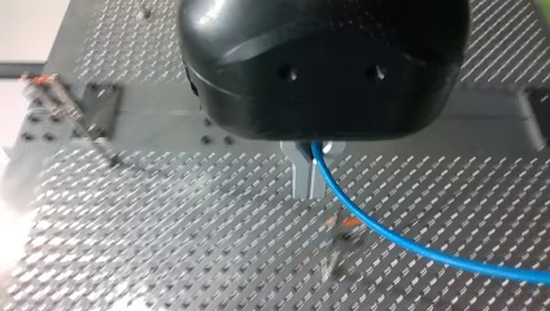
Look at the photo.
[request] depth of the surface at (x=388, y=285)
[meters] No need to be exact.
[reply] 0.44 meters
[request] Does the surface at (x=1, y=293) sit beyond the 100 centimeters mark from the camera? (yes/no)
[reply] no
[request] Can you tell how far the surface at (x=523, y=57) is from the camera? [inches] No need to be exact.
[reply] 24 inches
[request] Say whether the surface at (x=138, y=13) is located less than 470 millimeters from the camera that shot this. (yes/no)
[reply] no
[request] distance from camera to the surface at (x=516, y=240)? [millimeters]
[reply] 461 millimeters
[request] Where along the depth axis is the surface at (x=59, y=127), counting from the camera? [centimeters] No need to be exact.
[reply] 54 centimeters
